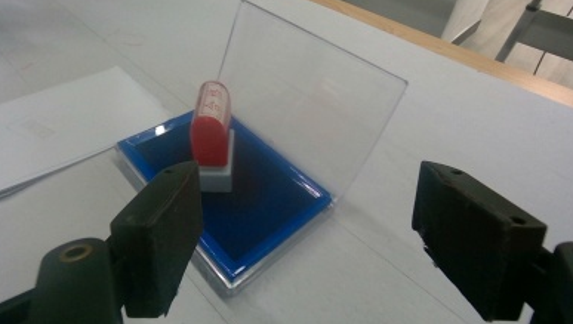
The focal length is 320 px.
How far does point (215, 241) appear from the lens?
179mm

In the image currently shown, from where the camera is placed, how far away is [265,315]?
6.63 inches

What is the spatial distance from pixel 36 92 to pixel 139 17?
18.3 cm

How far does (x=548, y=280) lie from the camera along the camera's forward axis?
6.6 centimetres

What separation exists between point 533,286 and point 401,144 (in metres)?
0.22

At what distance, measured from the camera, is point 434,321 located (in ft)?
0.58

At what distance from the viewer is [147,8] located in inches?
16.87

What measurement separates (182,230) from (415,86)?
32.9 centimetres

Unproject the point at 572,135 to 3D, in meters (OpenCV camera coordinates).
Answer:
(0.278, -0.026, 0.317)

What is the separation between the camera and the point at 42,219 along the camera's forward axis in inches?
7.57

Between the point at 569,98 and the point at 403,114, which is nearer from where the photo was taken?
the point at 403,114

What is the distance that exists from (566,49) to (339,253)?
57.89 inches

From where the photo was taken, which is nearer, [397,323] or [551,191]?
[397,323]

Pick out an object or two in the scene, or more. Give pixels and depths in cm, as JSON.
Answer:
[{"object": "stamp", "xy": [212, 135], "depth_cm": 17.4}]

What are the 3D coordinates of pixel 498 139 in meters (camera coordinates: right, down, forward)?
(0.195, -0.020, 0.299)

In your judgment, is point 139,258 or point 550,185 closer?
point 139,258

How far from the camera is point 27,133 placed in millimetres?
240

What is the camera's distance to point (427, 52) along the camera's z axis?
412mm
